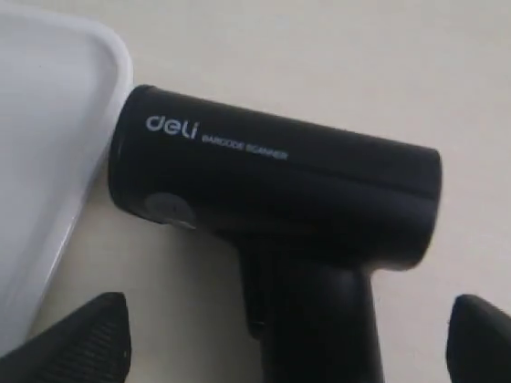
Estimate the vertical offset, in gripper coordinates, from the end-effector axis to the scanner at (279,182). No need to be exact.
up by 3 cm

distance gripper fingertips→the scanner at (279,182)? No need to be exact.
4 cm

